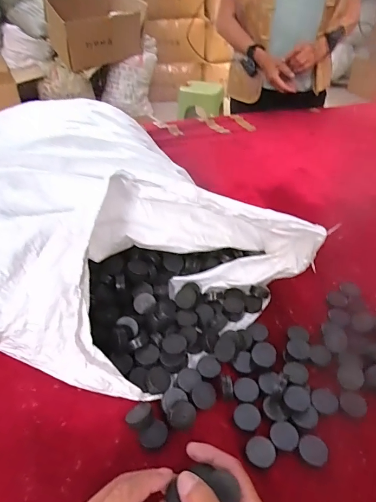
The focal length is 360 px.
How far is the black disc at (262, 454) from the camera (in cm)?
40.6
